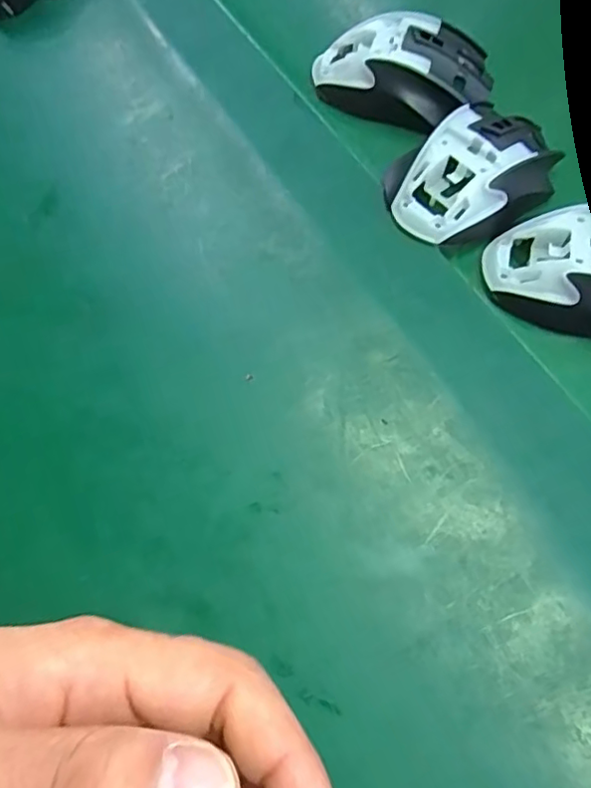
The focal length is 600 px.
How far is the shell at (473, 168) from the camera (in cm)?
34.2
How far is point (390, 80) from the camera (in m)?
0.368
